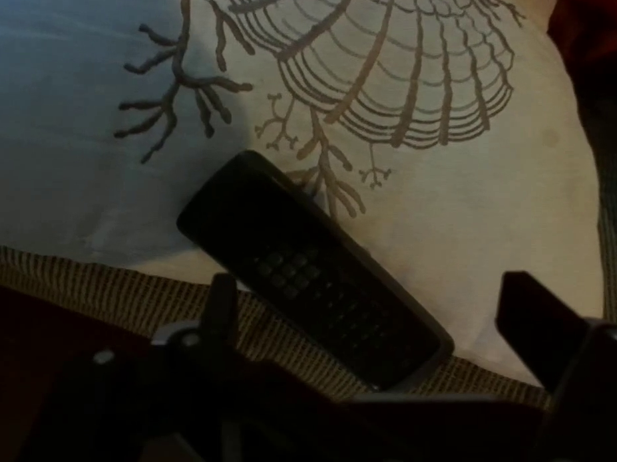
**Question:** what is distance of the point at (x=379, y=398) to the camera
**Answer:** 3.9 in.

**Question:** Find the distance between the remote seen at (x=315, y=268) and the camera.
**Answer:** 9.3 in.

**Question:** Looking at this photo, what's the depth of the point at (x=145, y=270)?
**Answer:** 9.6 in.

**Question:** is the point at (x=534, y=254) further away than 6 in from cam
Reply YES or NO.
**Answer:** YES.

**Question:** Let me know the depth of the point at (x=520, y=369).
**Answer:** 11.4 in.

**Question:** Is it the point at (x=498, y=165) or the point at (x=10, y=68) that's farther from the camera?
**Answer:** The point at (x=498, y=165).

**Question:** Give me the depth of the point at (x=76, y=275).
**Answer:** 12.6 in.

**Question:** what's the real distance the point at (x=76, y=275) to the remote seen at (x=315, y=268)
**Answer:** 7.1 in.

